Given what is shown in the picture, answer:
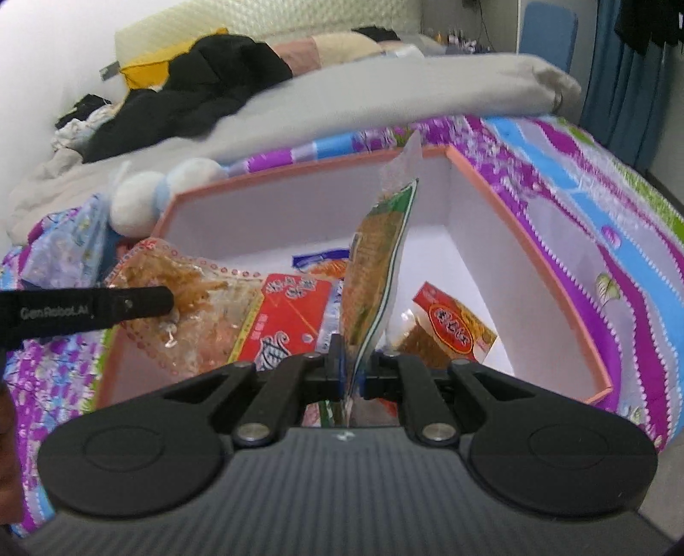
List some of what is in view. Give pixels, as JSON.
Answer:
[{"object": "green-edged packet", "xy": [376, 261]}]

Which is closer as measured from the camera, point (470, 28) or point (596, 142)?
point (596, 142)

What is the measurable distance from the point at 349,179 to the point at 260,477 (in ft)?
1.094

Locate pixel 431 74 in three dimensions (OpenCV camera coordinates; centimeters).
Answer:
(20.7, -47.2, 66.3)

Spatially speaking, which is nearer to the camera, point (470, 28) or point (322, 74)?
point (322, 74)

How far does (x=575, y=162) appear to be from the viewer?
499mm

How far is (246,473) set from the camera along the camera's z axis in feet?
0.143

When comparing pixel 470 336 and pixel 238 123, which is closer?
pixel 470 336

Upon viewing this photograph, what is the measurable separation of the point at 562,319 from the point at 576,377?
0.042 meters

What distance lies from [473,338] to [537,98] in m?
0.733

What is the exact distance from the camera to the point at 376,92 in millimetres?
610

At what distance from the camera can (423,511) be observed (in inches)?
1.42

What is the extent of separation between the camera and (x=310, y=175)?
0.341m

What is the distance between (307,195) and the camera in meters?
0.357

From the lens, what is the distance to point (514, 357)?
25.4 cm

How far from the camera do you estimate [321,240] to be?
405 mm

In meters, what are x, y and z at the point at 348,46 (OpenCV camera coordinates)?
(0.002, -0.752, 0.909)

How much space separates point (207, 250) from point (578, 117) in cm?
238.9
